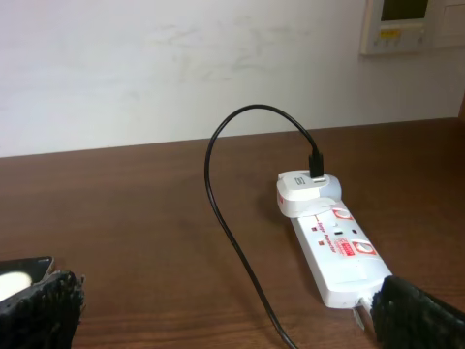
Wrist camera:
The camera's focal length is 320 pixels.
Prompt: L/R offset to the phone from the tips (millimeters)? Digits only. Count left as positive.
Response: +211

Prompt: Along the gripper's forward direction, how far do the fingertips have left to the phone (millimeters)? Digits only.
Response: 188

